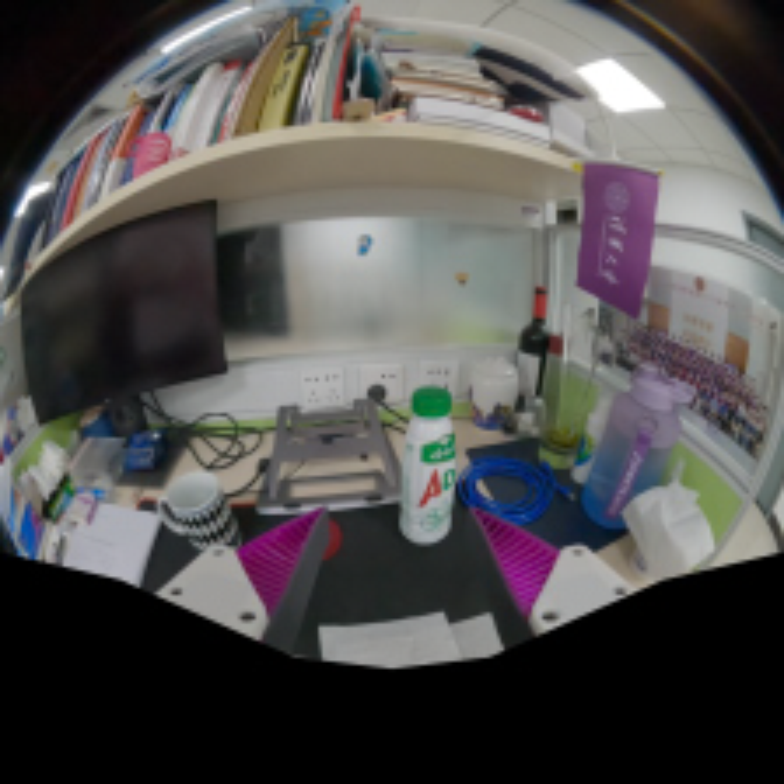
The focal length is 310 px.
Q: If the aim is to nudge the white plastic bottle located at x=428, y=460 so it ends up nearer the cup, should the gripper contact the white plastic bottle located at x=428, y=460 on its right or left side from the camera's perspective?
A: right
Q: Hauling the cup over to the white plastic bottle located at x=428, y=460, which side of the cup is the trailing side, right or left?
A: left
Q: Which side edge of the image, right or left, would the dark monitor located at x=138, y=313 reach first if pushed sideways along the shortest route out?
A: left
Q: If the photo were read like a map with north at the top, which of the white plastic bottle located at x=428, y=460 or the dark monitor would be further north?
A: the dark monitor
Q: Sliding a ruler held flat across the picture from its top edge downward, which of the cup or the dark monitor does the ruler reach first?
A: the dark monitor
